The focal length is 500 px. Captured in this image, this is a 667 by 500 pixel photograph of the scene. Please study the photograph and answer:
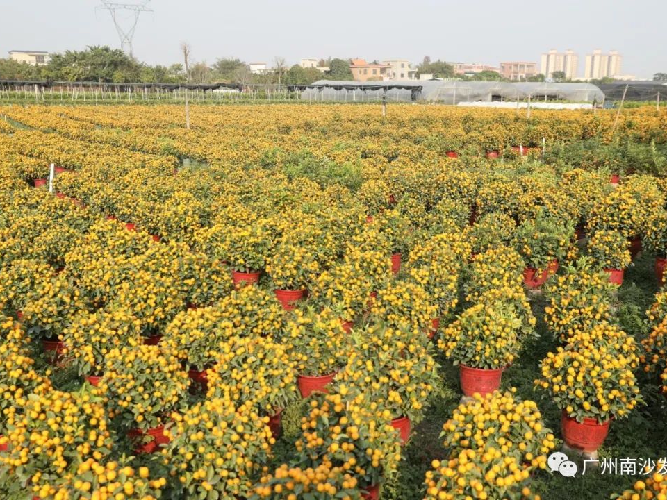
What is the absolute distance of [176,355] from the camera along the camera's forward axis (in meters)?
5.37

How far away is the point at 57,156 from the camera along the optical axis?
55.8 feet

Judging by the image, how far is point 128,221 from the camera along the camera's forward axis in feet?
36.2

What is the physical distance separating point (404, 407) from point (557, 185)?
28.9 ft

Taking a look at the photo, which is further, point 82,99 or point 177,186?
point 82,99

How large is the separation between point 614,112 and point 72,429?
88.8 feet

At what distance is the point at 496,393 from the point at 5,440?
13.2 ft

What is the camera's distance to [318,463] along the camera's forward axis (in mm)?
3894

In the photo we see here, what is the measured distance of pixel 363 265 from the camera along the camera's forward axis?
7.29 meters

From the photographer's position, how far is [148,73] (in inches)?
2652

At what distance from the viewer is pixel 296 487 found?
336 centimetres

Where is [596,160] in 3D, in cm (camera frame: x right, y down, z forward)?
(830, -282, 1576)

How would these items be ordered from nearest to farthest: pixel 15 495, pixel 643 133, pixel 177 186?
pixel 15 495
pixel 177 186
pixel 643 133

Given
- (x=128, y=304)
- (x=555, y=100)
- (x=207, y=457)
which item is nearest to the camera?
(x=207, y=457)

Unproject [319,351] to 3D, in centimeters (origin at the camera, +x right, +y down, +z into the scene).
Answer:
(-15, 109, 539)

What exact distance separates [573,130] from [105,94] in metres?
49.7

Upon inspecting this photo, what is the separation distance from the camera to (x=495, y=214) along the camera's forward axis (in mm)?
9559

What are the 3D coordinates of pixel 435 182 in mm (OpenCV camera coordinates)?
(2391, -1579, 11721)

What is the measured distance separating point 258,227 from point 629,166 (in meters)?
12.5

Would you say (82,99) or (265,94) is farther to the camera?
(265,94)

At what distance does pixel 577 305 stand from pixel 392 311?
231 cm

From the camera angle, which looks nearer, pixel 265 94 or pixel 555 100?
pixel 555 100

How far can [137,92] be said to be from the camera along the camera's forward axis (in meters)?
60.6
